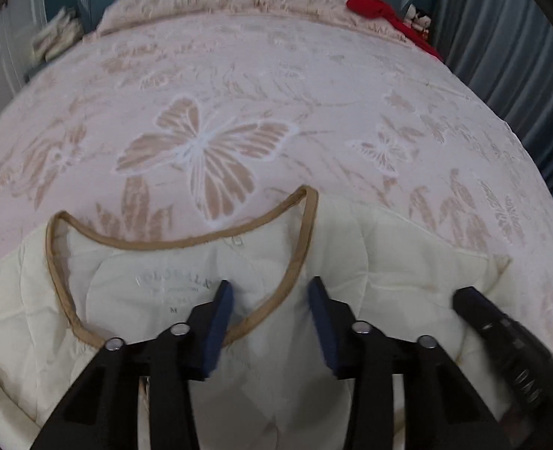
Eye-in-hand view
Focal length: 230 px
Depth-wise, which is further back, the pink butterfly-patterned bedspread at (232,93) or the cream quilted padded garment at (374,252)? the pink butterfly-patterned bedspread
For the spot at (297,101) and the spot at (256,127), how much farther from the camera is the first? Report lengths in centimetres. 3.5 cm
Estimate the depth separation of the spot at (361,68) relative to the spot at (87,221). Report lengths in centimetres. 21.6 cm
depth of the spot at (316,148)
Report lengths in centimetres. 19.0 cm
